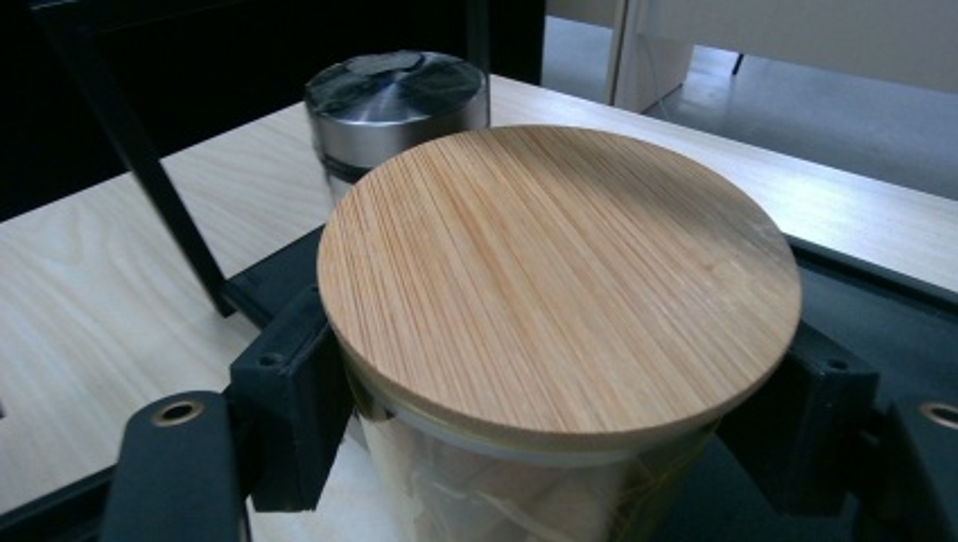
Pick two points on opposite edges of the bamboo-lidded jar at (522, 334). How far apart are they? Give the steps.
Real span ≈ 5.7 cm
Opposite edges: (337, 334), (794, 334)
Span in pixels = 794 - 337 = 457 px
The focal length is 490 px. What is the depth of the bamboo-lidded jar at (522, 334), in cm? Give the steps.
Depth = focal length · real span / span in pixels = 490 · 5.7 / 457 = 6.1 cm
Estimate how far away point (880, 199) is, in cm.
30.2
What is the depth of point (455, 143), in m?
0.096
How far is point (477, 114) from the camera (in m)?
0.141
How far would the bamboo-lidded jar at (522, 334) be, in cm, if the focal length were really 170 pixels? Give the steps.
Depth = focal length · real span / span in pixels = 170 · 5.7 / 457 = 2.1 cm
